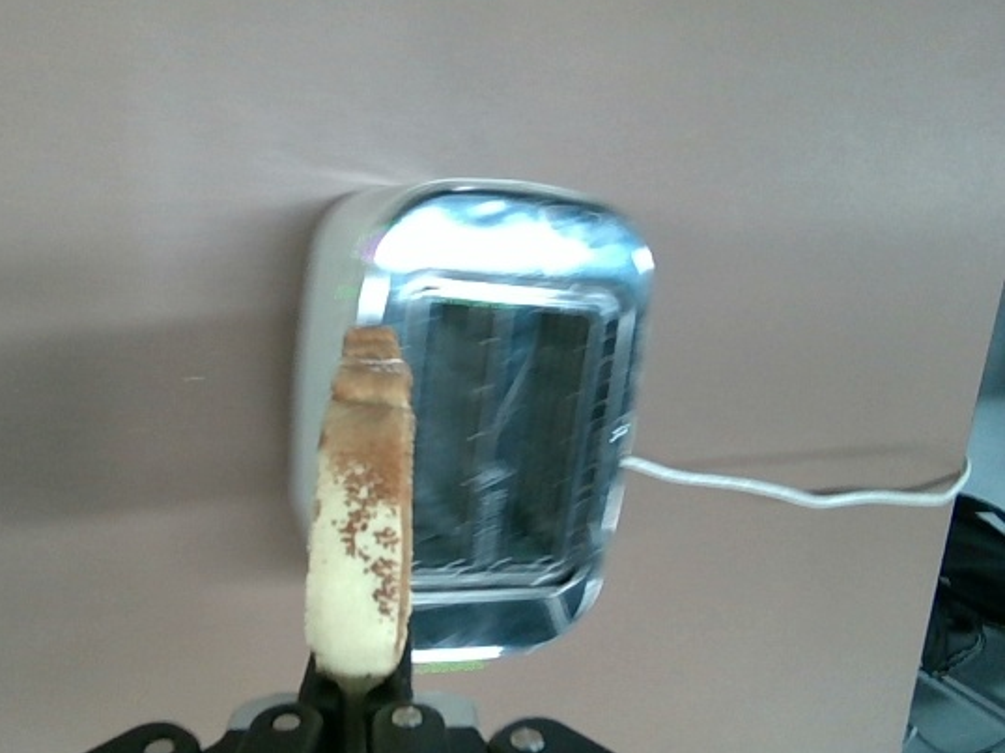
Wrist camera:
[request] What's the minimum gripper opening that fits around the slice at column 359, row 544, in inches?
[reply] 0.6
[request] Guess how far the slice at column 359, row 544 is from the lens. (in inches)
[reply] 4.8
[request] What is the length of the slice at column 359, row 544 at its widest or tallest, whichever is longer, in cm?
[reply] 7.8
